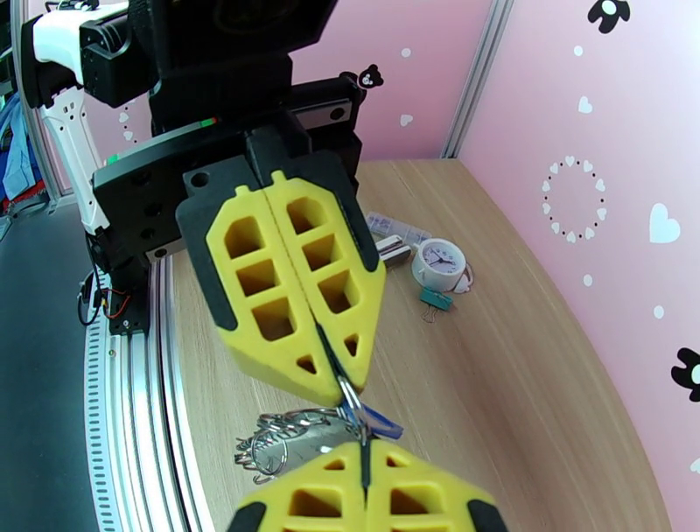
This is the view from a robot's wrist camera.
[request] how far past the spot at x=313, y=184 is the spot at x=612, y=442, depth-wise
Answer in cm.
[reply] 37.0 cm
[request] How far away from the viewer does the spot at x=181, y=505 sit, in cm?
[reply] 33.3 cm
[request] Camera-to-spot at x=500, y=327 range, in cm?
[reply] 59.4 cm
